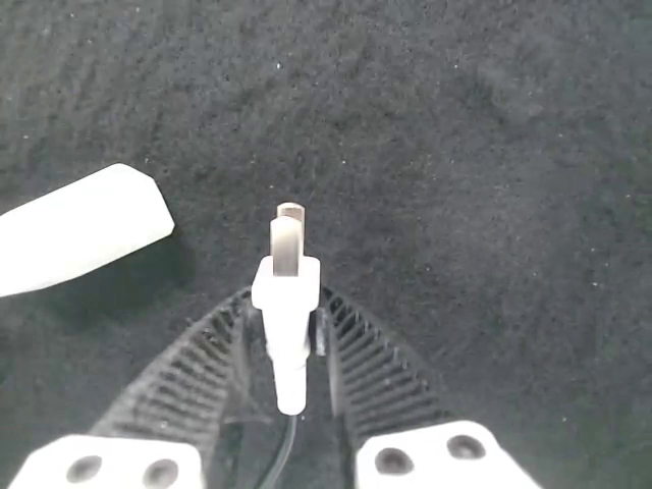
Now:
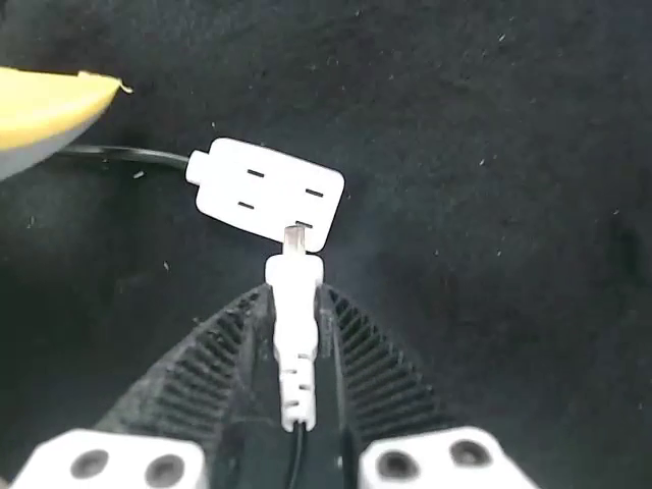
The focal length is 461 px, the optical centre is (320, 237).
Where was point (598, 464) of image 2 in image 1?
[587, 390]
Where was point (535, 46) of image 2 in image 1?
out of view
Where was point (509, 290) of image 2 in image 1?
[381, 210]
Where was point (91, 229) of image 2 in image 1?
out of view
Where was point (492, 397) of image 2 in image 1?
[416, 346]
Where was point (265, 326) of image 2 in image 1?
on the gripper
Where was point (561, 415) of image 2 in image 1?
[510, 341]
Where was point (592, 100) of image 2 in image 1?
out of view
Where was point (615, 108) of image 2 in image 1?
out of view
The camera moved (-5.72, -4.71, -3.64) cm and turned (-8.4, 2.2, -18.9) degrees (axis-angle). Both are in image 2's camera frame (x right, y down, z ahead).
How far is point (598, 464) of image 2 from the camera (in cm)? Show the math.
In image 1: (587, 390)
Lens distortion: small
Without the rotation = (587, 390) rotated by (8.4, -2.2, 18.9) degrees = (504, 386)
Shift in x = 504 - 598 = -94 px
Pixels from centre = 504 - 320 = 184 px
Depth = (focal length · move right - pixels from centre · move ahead) / shift = (461 · (-5.72) - 184 · (-3.64)) / (-94) = (-2636.92 - (-669.76)) / (-94) = -1967.16 / (-94) = 20.9 cm
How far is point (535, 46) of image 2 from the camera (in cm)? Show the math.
In image 1: out of view, so can't triangulate
Estimated depth ≈ 17.1 cm
